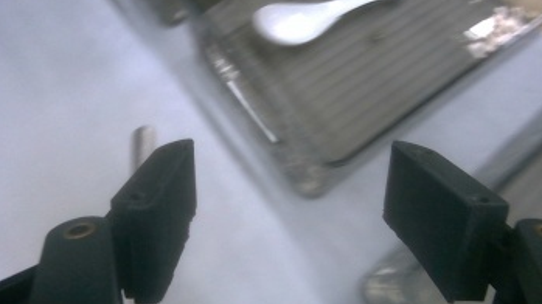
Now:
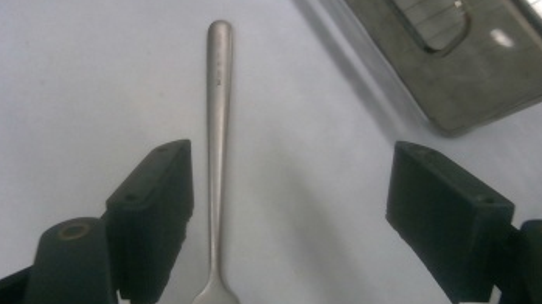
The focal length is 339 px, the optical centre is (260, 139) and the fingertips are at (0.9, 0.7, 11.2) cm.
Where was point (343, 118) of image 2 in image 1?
[234, 191]
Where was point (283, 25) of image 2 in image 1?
[189, 125]
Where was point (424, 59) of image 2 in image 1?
[277, 147]
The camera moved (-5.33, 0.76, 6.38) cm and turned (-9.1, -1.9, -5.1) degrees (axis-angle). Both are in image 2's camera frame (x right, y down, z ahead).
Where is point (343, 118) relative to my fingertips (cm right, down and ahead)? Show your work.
Same point in image 1: (234, 191)
Lens distortion: small
With the camera's turn undone = (234, 191) rotated by (9.1, 1.9, 5.1) degrees = (243, 135)
Parallax in x = 243 − 343 = -100 px
Pixels from centre = 243 − 260 = -17 px
Depth = (focal length × move right − pixels from centre × move ahead) / parallax = (339 × (-5.33) − (-17) × 6.38) / (-100) = (-1806.87 − (-108.46)) / (-100) = -1698.41 / (-100) = 17.0 cm
Right of the camera = (x − centre x) × depth / focal length = (343 − 260) × 17.0 / 339 = 4.2 cm
Down from the camera = (y − centre y) × depth / focal length = (118 − 139) × 17.0 / 339 = -1.1 cm
From the fingertips = (right, down, depth) − fingertips = (4.2, -1.1, 17.0) − (0.9, 0.7, 11.2) = (3.3, -1.8, 5.8) cm
Between the fingers? no
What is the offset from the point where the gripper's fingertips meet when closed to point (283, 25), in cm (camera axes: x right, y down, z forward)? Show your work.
Same point in image 1: (189, 125)
Lens distortion: small
With the camera's turn undone = (189, 125) rotated by (9.1, 1.9, 5.1) degrees = (203, 65)
Parallax in x = 203 − 283 = -80 px
Pixels from centre = 203 − 260 = -57 px
Depth = (focal length × move right − pixels from centre × move ahead) / parallax = (339 × (-5.33) − (-57) × 6.38) / (-80) = (-1806.87 − (-363.66)) / (-80) = -1443.21 / (-80) = 18.0 cm
Right of the camera = (x − centre x) × depth / focal length = (283 − 260) × 18.0 / 339 = 1.2 cm
Down from the camera = (y − centre y) × depth / focal length = (25 − 139) × 18.0 / 339 = -6.1 cm
From the fingertips = (right, down, depth) − fingertips = (1.2, -6.1, 18.0) − (0.9, 0.7, 11.2) = (0.3, -6.8, 6.8) cm
Between the fingers? no
